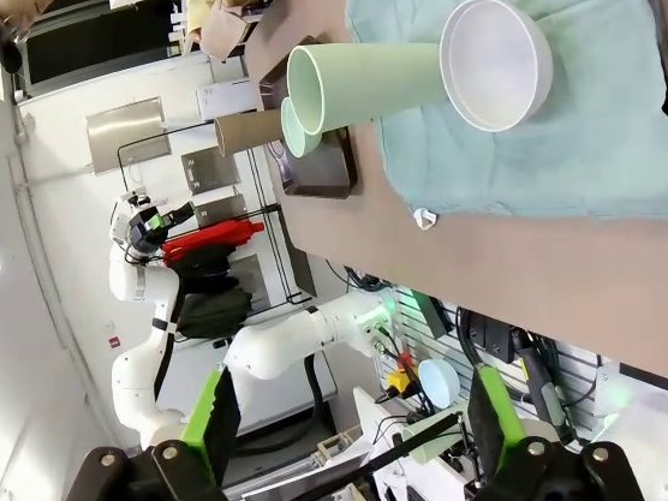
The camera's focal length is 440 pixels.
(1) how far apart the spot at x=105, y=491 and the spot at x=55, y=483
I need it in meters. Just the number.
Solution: 3.49
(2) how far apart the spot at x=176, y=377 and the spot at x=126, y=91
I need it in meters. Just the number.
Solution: 2.89
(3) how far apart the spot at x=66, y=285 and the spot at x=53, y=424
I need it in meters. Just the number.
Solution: 1.46
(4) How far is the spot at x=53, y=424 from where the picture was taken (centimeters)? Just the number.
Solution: 277
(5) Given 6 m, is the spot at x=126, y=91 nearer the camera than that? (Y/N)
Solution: Y
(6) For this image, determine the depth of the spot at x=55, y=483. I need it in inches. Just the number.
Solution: 95
